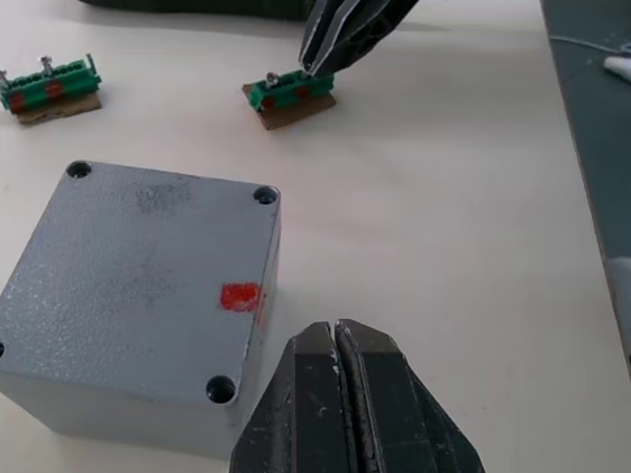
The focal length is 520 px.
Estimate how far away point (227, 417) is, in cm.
13.2
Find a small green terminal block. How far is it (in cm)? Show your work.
Position in the image: (278, 92)
Endpoints: (247, 95), (333, 81)
Size in pixels = √((333 - 247)² + (95 - 81)²) = 87 px
Actual size ≈ 4.6 cm
Depth = focal length · actual size / size in pixels = 520 · 4.6 / 87 = 27.5 cm
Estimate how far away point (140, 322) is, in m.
0.14
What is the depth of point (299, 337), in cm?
8.4
